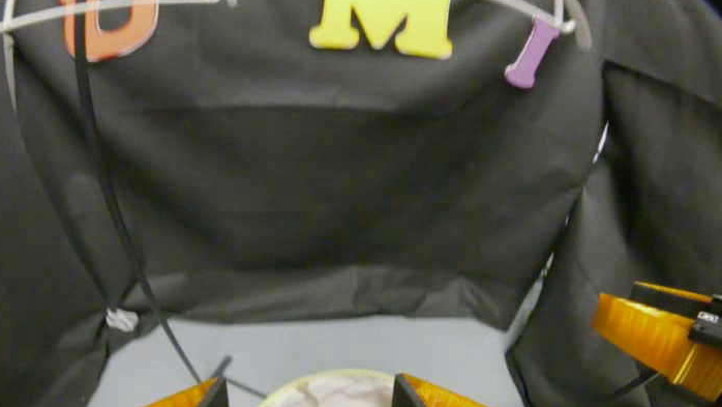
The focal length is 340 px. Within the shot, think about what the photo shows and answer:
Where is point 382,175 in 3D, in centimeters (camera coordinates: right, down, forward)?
(5.8, -8.5, 88.1)

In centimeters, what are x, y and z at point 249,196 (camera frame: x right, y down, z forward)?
(-28.8, -2.6, 82.9)

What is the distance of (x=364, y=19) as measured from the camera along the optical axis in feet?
2.051

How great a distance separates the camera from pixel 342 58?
0.690 meters

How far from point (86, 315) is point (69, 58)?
2.983ft

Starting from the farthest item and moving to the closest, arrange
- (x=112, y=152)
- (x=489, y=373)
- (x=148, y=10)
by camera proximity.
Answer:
1. (x=489, y=373)
2. (x=112, y=152)
3. (x=148, y=10)

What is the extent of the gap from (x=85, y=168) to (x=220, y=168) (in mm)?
398

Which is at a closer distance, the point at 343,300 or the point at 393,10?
the point at 393,10

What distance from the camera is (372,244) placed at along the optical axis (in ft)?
3.340

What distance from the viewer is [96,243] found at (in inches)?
30.24

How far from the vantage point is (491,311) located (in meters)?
1.072

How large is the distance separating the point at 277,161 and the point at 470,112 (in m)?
0.504

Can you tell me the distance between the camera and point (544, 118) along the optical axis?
75.8 centimetres

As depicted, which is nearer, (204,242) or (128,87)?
(128,87)

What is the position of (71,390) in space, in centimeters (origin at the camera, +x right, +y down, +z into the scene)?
(-85.7, 61.8, 54.5)

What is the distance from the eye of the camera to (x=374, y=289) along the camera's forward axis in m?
1.069

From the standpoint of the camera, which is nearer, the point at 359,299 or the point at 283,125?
the point at 283,125

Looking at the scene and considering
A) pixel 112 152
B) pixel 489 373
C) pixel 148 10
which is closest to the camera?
pixel 148 10

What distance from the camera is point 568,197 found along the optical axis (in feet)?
2.811

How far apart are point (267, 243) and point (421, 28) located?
77.2 centimetres

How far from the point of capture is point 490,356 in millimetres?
949

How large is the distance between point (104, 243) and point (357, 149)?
0.816 meters

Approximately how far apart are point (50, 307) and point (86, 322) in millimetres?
163
